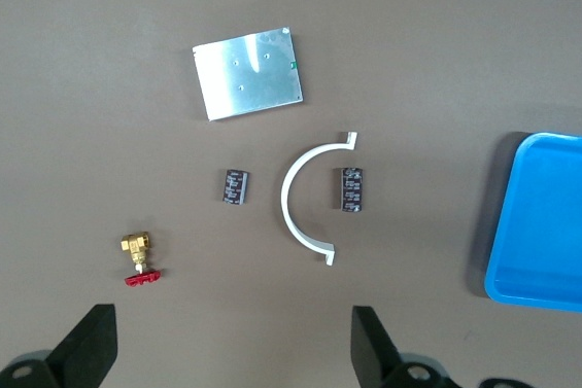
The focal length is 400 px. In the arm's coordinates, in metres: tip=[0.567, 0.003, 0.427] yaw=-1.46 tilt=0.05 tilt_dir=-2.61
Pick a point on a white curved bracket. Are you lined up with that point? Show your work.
White curved bracket: pixel (322, 247)
Where the gripper would land: (245, 181)
Gap right in the picture ≈ 0.112 m
Gap up in the picture ≈ -0.102 m
Picture right, in the arm's axes = (cos(yaw), sin(yaw)) = (cos(-1.46), sin(-1.46)) = (0.111, -0.994)
Picture up, in the arm's axes = (-sin(yaw), cos(yaw)) = (0.994, 0.111)
Move = gap right × picture right + gap up × picture up = 0.112 × (0.111, -0.994) + (-0.102) × (0.994, 0.111) = (-0.089, -0.123) m
Target = tip + move = (0.567, 0.003) + (-0.089, -0.123) = (0.478, -0.120) m
Length of the move = √((-0.089)² + (-0.123)²) = 0.152 m
Lined up (within 0.02 m)? 0.152 ≥ 0.02, so no
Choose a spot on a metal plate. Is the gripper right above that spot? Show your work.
Metal plate: pixel (247, 72)
Where the gripper would land: (245, 181)
Gap right in the picture ≈ 0.007 m
Gap up in the picture ≈ 0.149 m
Picture right, in the arm's axes = (cos(yaw), sin(yaw)) = (cos(-1.46), sin(-1.46)) = (0.111, -0.994)
Picture up, in the arm's axes = (-sin(yaw), cos(yaw)) = (0.994, 0.111)
Move = gap right × picture right + gap up × picture up = 0.007 × (0.111, -0.994) + 0.149 × (0.994, 0.111) = (0.149, 0.010) m
Target = tip + move = (0.567, 0.003) + (0.149, 0.010) = (0.716, 0.013) m
Length of the move = √(0.149² + 0.010²) = 0.149 m
Lined up (within 0.02 m)? 0.149 ≥ 0.02, so no
